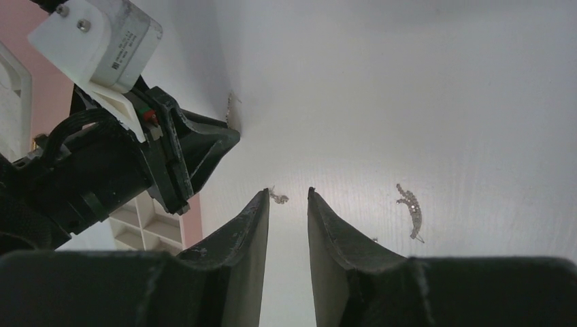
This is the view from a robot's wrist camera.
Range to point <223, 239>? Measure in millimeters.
85 millimetres
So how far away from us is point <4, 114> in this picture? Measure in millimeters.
364 millimetres
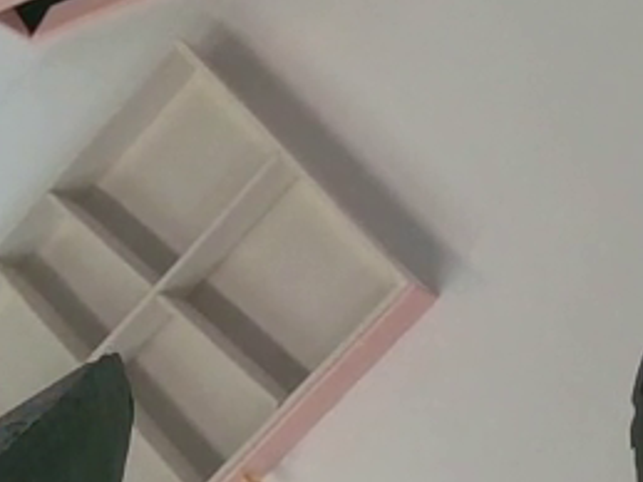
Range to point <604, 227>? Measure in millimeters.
423 millimetres
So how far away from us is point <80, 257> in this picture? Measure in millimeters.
517 millimetres
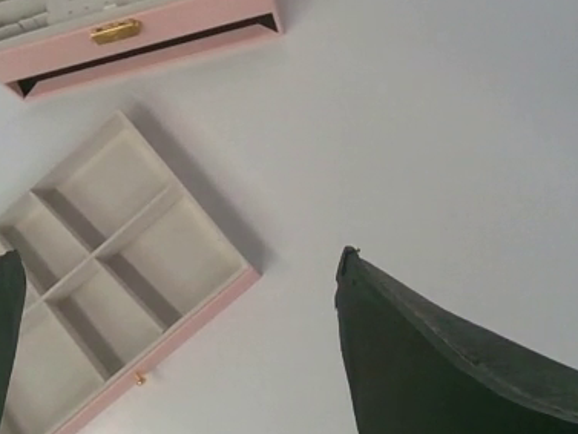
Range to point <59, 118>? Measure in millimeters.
529 millimetres
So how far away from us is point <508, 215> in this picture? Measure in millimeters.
458 millimetres
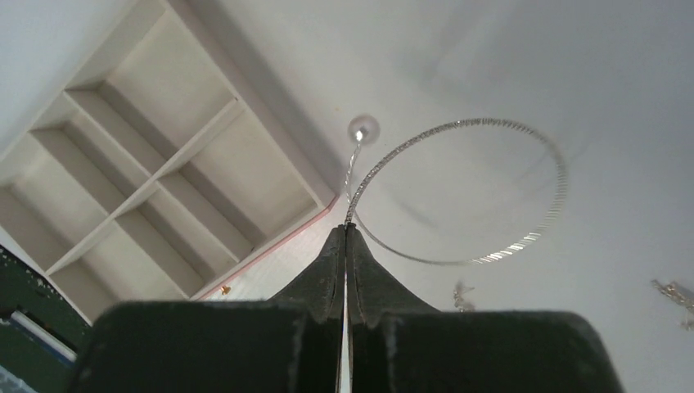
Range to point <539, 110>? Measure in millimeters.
207 millimetres
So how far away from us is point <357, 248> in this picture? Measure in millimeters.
118 millimetres
